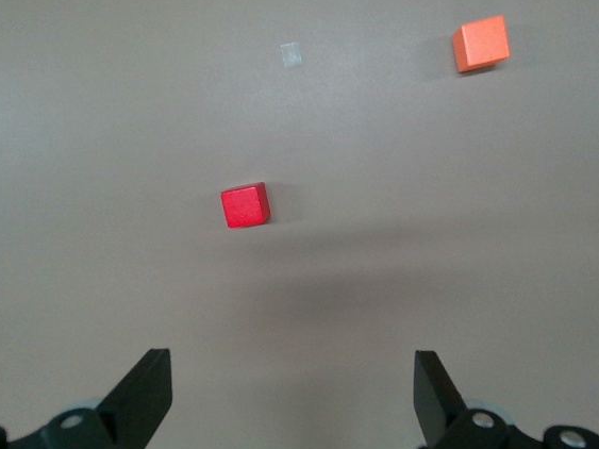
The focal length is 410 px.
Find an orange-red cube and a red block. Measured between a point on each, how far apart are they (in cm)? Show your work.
Orange-red cube: at (481, 39), depth ≈ 49.4 cm
Red block: at (245, 203), depth ≈ 53.4 cm
Difference in the image plane ≈ 35.2 cm
Depth difference = 53.4 - 49.4 = 4.0 cm
Total distance = sqrt(difference in the image plane^2 + depth difference^2) = sqrt(35.2^2 + 4.0^2) = 35.4 cm
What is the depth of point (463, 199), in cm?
56.3
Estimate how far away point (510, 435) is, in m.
0.099
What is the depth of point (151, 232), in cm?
59.7
